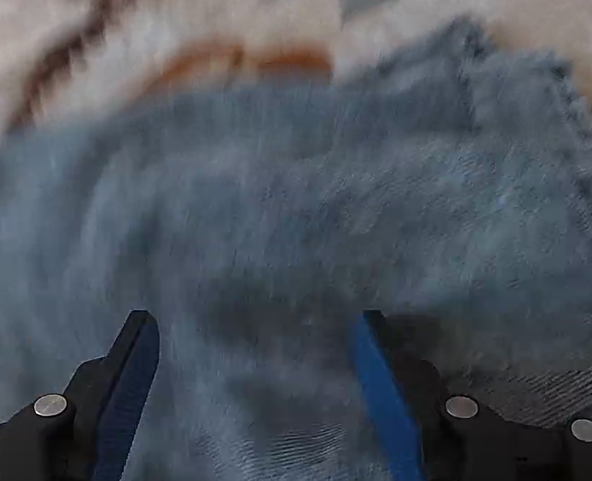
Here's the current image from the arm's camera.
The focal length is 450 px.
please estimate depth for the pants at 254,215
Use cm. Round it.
15
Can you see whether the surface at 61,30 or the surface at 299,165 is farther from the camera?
surface at 61,30
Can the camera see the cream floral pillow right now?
no
